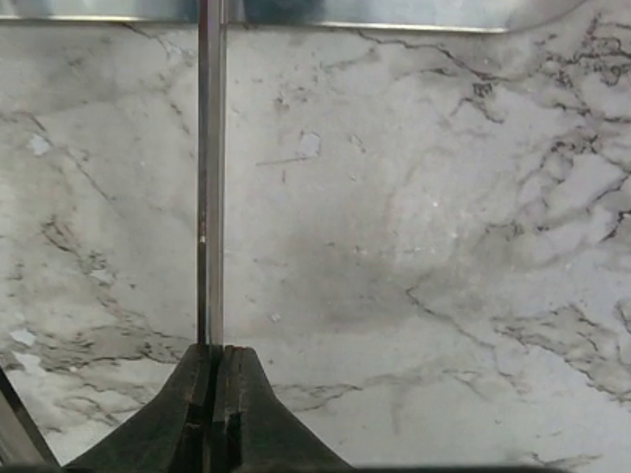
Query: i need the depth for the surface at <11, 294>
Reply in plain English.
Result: Relative to the camera, the surface at <11, 294> sits at a depth of 19.6 cm.
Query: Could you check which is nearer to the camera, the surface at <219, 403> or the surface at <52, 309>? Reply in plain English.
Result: Between the surface at <219, 403> and the surface at <52, 309>, the lens is nearest to the surface at <219, 403>.
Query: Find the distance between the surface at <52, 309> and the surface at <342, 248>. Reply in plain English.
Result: The vector from the surface at <52, 309> to the surface at <342, 248> has a length of 10.0 cm.
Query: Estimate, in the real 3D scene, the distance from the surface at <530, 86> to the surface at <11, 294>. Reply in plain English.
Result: The surface at <530, 86> and the surface at <11, 294> are 17.6 cm apart.
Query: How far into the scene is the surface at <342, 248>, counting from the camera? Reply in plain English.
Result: Looking through the camera, the surface at <342, 248> is about 20.1 cm away.
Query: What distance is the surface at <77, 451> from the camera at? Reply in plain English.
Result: The surface at <77, 451> lies at roughly 21.8 cm from the camera.
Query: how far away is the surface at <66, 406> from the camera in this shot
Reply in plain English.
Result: The camera depth at the surface at <66, 406> is 21.1 cm.
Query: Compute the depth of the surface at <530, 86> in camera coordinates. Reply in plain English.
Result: From the viewpoint of this photo, the surface at <530, 86> is 19.0 cm away.
